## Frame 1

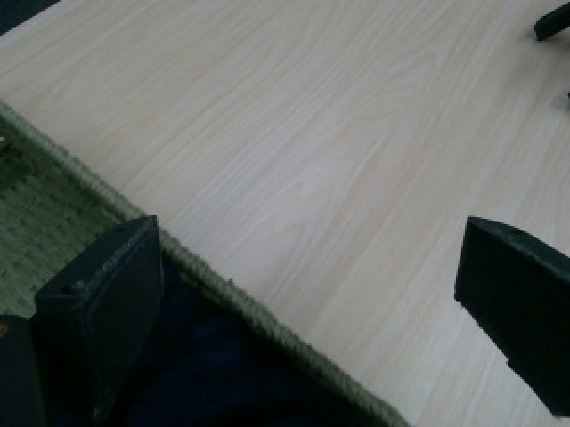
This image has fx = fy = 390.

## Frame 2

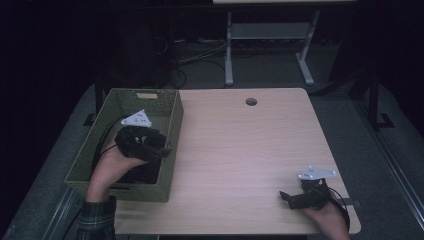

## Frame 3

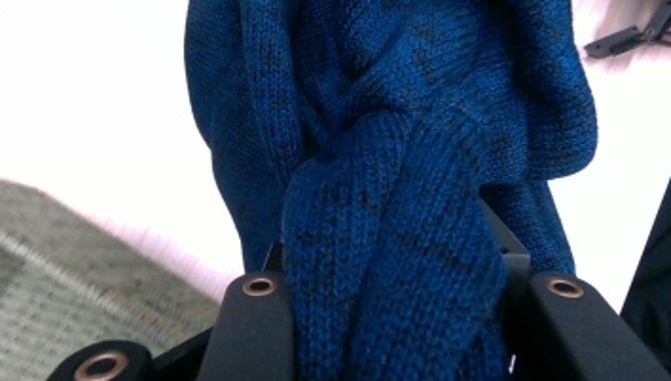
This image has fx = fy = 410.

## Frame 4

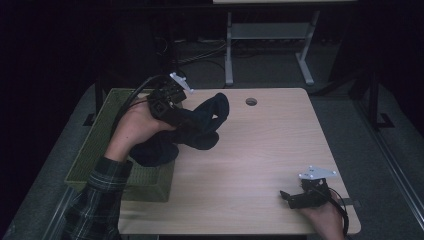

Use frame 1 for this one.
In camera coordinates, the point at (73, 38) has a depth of 0.387 m.
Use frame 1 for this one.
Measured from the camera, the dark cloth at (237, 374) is 0.138 m away.
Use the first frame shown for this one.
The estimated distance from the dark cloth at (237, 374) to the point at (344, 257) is 0.159 m.
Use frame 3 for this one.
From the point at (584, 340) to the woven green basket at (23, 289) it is 0.389 m.
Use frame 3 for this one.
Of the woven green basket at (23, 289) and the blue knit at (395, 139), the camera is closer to the blue knit.
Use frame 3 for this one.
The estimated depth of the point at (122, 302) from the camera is 0.217 m.
